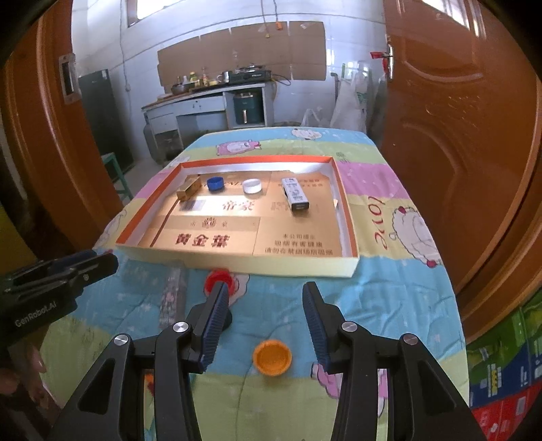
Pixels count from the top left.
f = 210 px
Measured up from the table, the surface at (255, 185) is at 1.5 cm.
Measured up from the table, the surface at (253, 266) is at 1.6 cm.
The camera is 18.4 cm above the table.
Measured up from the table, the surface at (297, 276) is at 0.0 cm.
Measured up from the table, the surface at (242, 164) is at 1.8 cm.
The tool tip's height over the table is 6.8 cm.
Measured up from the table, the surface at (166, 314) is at 1.5 cm.
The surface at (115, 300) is 0.0 cm above the table.
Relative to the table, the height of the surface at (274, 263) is 2.2 cm.
